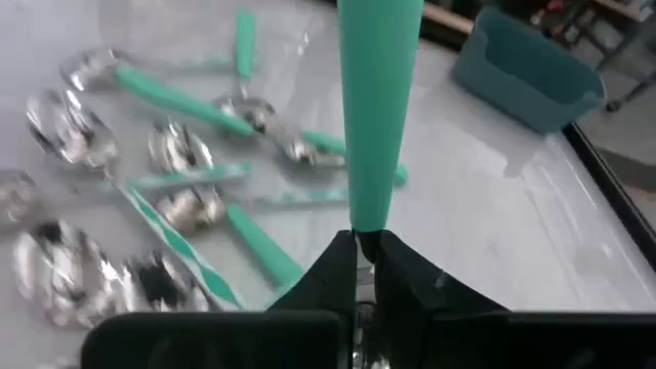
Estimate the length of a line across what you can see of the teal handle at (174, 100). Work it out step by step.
Real size ≈ 12.8 cm
Endpoints: (114, 72), (248, 135)
Size in the image = √((248 - 114)² + (135 - 72)²) = 148 px
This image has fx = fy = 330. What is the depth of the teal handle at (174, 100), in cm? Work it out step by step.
Depth = focal length × real size / size in the image = 330 × 12.8 / 148 = 28.5 cm
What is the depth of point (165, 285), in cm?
17.3
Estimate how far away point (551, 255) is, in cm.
32.2
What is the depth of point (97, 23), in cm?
32.0
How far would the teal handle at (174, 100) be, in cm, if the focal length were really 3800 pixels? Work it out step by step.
Depth = focal length × real size / size in the image = 3800 × 12.8 / 148 = 328.6 cm
